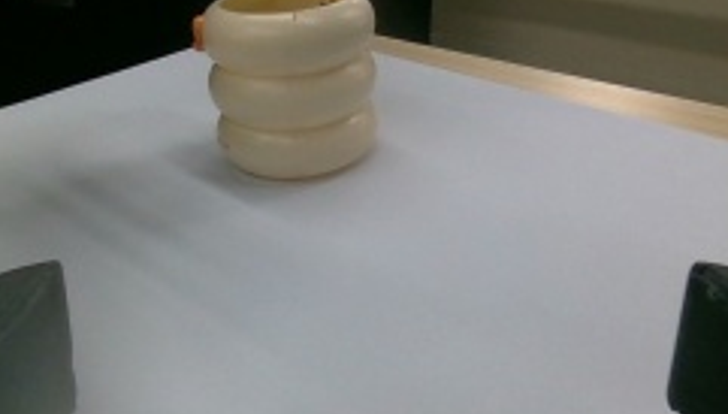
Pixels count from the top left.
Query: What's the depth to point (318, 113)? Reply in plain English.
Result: Estimated at 37.5 cm.
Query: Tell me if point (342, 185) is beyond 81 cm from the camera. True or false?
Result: False.
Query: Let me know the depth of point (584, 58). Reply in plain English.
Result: I'd say 157.6 cm.
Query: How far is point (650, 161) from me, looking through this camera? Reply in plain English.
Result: The depth is 39.4 cm.
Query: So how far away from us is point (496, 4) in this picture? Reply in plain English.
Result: It's 165.5 cm away.
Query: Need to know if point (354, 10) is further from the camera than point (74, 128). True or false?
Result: False.
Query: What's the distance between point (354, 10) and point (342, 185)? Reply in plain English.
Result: Roughly 9.8 cm.
